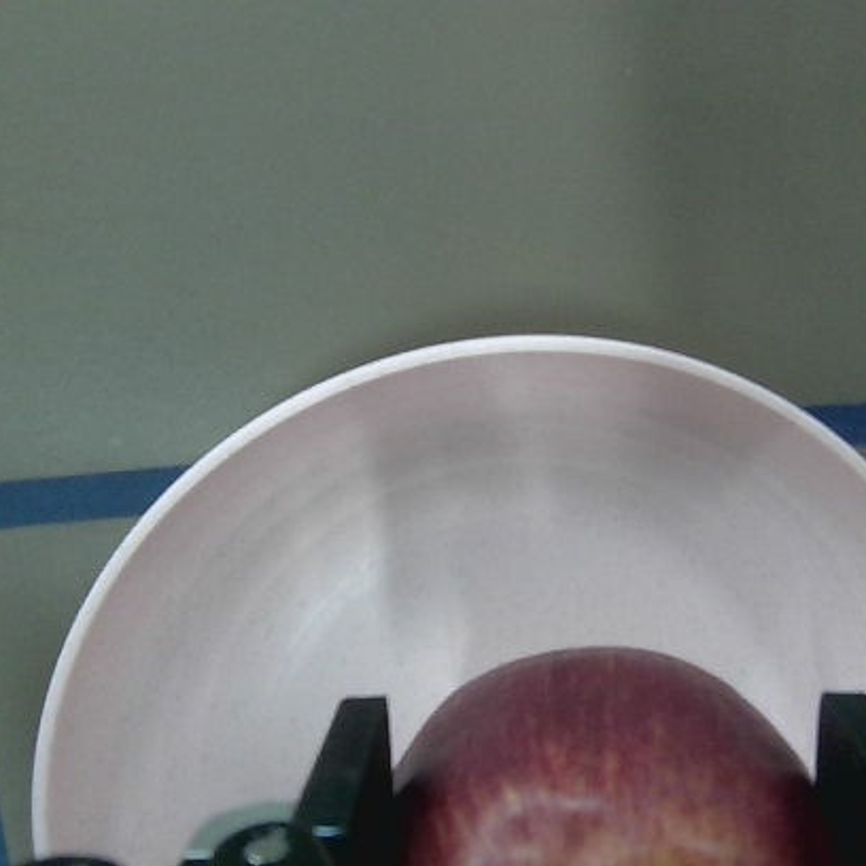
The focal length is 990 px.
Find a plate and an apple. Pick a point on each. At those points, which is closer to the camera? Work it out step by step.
Plate: pixel (453, 510), depth ≈ 21.4 cm
Apple: pixel (616, 854), depth ≈ 12.9 cm
Compare the depths: 12.9 < 21.4
Answer: apple
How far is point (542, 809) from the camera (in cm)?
13.3
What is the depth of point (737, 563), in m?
0.221
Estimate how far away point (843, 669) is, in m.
0.224
